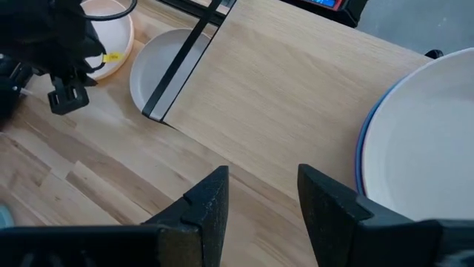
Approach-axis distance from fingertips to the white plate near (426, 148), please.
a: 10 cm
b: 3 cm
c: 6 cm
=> a
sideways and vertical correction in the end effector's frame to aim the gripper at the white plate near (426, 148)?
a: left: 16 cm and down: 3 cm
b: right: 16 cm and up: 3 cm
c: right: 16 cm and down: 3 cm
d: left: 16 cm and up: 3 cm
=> c
